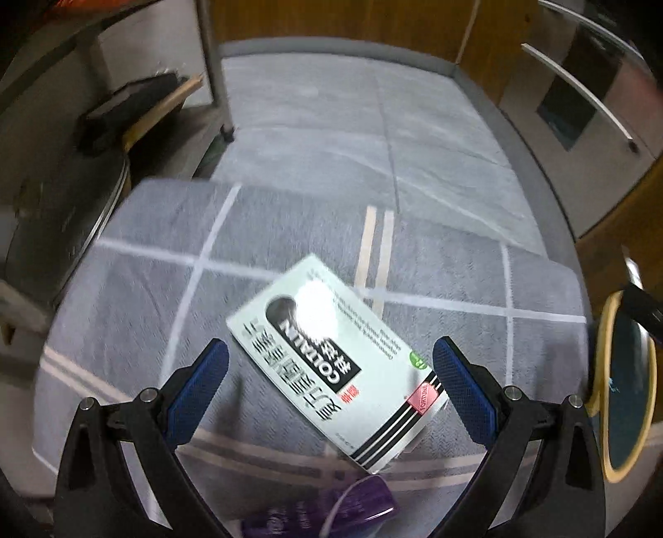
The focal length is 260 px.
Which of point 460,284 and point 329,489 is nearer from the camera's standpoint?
point 329,489

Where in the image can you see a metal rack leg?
(215,70)

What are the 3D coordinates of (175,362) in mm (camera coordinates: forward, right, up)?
(142, -103, -61)

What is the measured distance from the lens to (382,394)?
5.07 inches

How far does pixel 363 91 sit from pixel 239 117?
44.1cm

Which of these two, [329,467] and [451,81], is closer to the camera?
[329,467]

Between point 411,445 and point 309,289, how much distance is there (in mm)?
123

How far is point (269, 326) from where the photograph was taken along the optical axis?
0.141 m

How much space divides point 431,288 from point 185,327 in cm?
17.7

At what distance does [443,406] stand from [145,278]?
0.782 ft

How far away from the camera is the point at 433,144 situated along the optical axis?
620 millimetres

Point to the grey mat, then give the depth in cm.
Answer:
(165, 289), 16.1 cm

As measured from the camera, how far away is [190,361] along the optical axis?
14.3 centimetres

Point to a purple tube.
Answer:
(356, 509)

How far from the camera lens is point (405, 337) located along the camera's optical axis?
0.161m

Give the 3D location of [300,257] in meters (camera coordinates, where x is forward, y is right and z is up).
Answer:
(0.180, -0.019, 0.010)

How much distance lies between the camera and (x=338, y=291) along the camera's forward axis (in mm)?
153

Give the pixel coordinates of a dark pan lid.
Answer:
(62,223)

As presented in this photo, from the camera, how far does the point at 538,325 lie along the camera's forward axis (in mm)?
166

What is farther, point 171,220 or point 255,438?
point 171,220

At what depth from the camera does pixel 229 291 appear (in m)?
0.166
